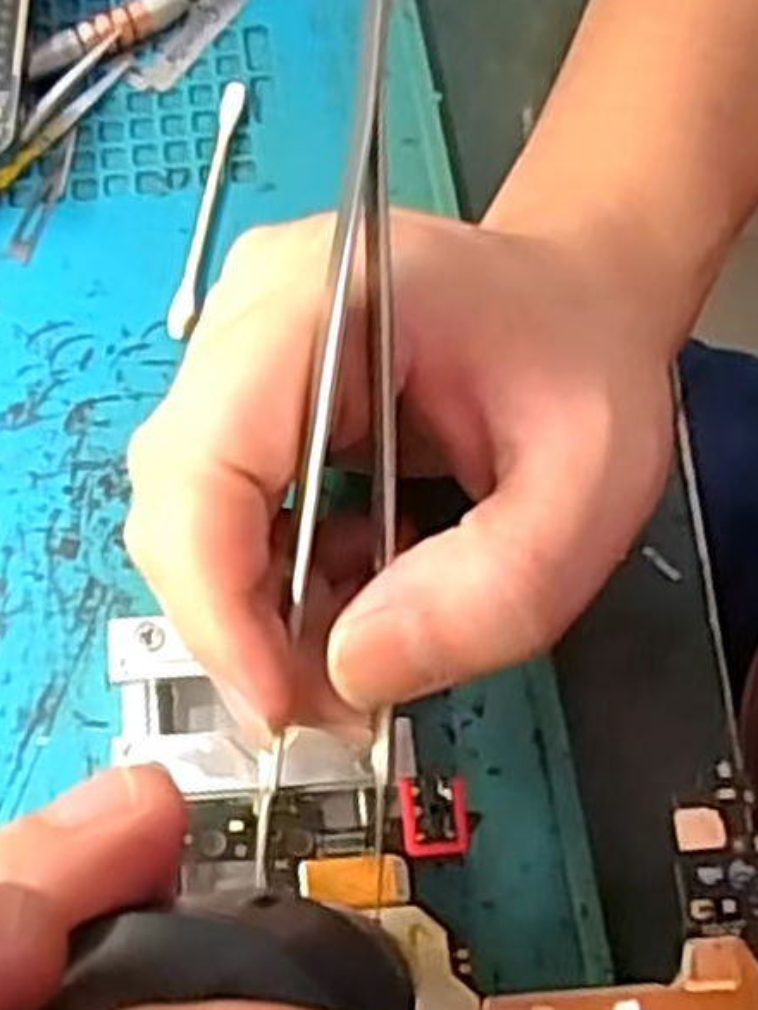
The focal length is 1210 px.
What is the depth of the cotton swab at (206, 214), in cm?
29.8
